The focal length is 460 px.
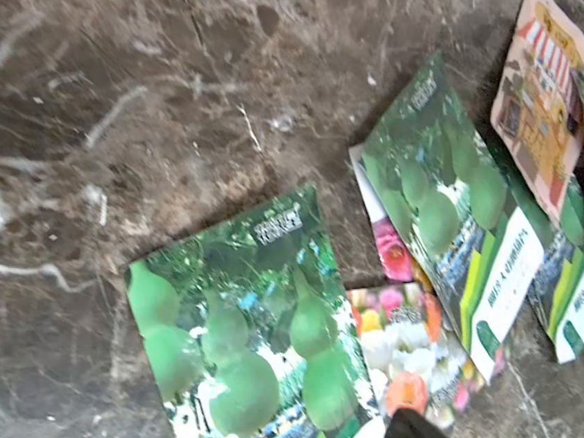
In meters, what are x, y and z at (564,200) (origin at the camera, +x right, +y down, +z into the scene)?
(0.210, -0.019, 0.464)

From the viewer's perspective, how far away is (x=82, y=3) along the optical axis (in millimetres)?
186

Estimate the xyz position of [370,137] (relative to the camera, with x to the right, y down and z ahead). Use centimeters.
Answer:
(4.3, -4.7, 30.3)

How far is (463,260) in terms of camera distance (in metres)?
0.362

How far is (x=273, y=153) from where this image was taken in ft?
0.856

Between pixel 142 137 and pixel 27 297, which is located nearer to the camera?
pixel 27 297

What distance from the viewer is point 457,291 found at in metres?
0.358

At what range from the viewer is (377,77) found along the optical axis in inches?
12.72

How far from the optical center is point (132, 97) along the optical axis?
0.663ft

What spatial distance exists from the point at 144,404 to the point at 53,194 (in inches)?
3.82

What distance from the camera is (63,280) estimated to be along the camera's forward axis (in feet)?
0.588

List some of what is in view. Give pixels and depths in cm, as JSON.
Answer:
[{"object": "shop-print packet", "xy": [533, 102], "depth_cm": 42.9}]

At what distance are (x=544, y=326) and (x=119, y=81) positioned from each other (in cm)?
37.5

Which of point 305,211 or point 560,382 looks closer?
point 305,211

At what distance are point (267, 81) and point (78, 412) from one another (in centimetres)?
18.2

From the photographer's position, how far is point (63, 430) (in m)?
0.180

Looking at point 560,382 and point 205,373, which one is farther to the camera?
point 560,382

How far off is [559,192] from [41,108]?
0.421m
